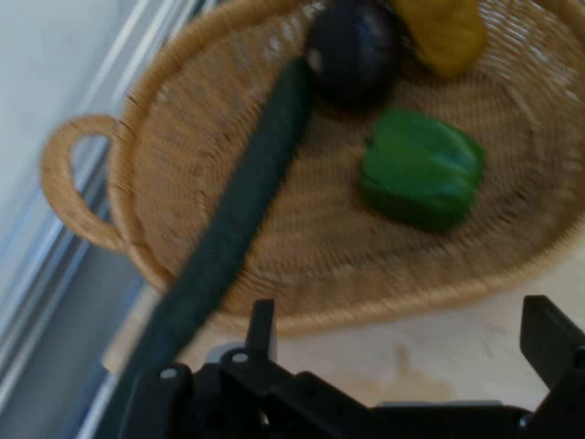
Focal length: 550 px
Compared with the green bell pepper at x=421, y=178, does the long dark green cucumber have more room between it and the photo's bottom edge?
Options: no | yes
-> no
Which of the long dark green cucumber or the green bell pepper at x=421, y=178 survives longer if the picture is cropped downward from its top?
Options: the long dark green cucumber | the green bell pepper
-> the long dark green cucumber
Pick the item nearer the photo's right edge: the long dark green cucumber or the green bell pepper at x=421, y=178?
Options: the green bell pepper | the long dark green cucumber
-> the green bell pepper
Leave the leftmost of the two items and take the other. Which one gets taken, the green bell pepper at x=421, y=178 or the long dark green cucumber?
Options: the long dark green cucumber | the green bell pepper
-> the green bell pepper
